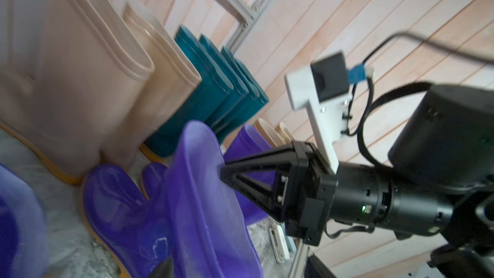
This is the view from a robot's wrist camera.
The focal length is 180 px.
Prompt: How far left/right must the TCP travel to sit in line with the beige boot located at (96, 67)?
Response: 6.3 inches left

Prompt: How much should the hand move up or down, in its own frame, to line up with the beige boot located at (96, 67)?
Response: 3.2 inches up

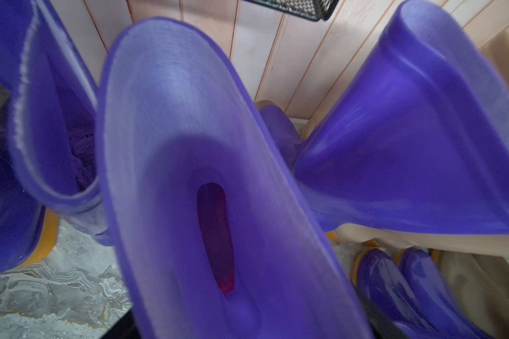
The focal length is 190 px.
Prompt: How far left/right must the TCP travel to sit in line with the glossy purple rubber boot located at (418, 267)?
Response: 11.1 inches right

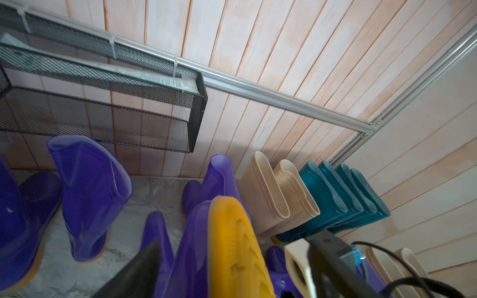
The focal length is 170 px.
Prompt: How far left/right must the TCP travel to sit in line with the glossy purple rubber boot located at (97, 181)?
Response: 8.8 inches left

